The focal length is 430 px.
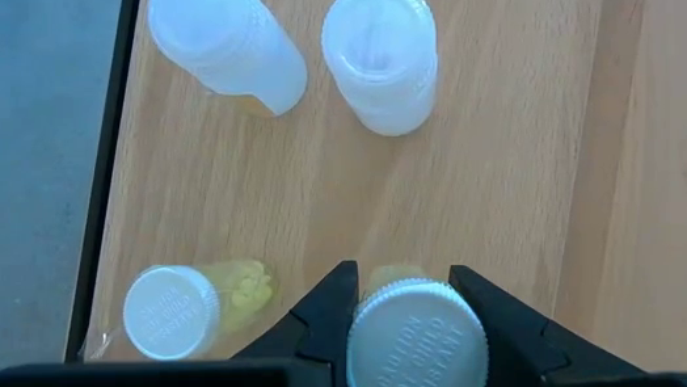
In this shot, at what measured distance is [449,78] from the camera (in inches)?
6.66

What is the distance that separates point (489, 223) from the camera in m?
0.165

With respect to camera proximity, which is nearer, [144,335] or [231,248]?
[144,335]

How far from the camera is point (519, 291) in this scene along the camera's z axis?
162 mm

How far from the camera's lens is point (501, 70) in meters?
0.166

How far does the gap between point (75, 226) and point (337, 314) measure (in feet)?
3.525

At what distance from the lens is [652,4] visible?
0.649 feet

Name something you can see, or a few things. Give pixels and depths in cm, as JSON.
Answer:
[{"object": "yellow bottle", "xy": [416, 356], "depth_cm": 7.3}]

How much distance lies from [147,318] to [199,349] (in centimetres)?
1.7

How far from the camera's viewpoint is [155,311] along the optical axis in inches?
4.77

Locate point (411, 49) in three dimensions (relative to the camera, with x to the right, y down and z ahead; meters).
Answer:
(0.019, -0.039, 0.116)

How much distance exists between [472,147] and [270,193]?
0.084m

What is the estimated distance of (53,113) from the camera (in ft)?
3.287

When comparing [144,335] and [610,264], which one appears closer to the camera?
[144,335]

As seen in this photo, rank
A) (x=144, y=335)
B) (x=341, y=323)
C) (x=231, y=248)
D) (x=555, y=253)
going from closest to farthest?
(x=341, y=323)
(x=144, y=335)
(x=555, y=253)
(x=231, y=248)

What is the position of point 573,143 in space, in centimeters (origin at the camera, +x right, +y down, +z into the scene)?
(9.0, -2.0, 16.1)

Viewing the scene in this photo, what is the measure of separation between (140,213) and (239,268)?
0.190 ft

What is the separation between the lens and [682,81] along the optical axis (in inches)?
7.62
